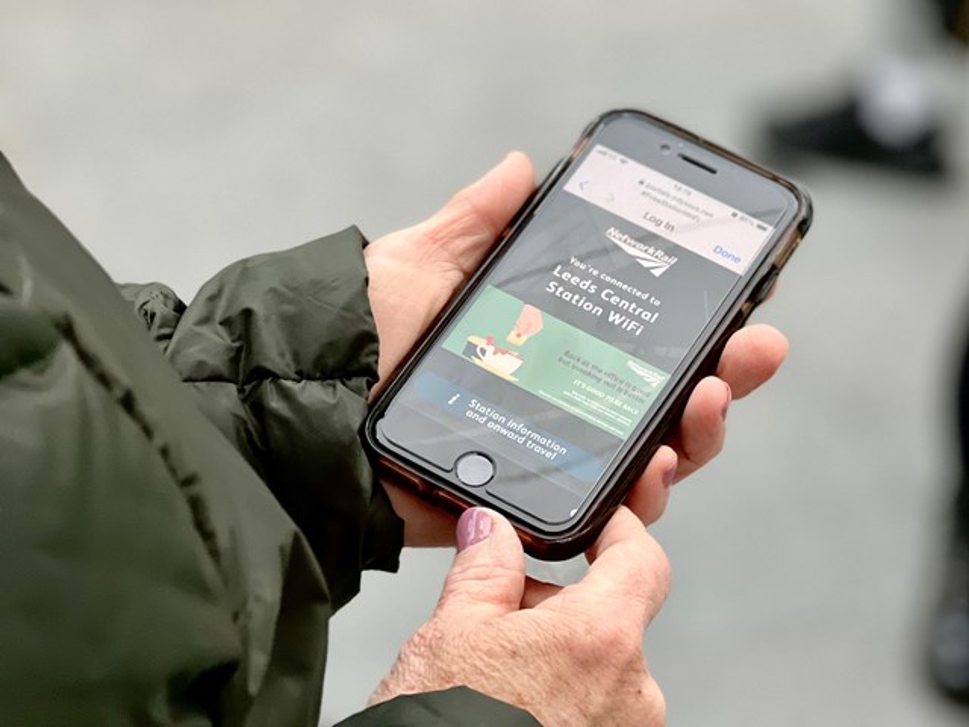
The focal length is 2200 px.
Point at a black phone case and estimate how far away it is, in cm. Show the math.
Position in the image: (660, 418)
Endpoints: (445, 509), (778, 176)
Span in pixels = sqrt((778 - 445)^2 + (509 - 176)^2) = 471 px
Real span ≈ 13.0 cm
Depth = focal length * real span / span in pixels = 2200 * 13.0 / 471 = 60.7 cm
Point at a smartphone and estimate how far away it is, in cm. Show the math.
Position in the image: (586, 330)
Endpoints: (438, 503), (735, 155)
Span in pixels = sqrt((735 - 438)^2 + (503 - 155)^2) = 458 px
Real span ≈ 13.0 cm
Depth = focal length * real span / span in pixels = 2200 * 13.0 / 458 = 62.4 cm
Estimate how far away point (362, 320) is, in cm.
61.2
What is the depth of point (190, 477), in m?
0.466
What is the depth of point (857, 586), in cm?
90.1
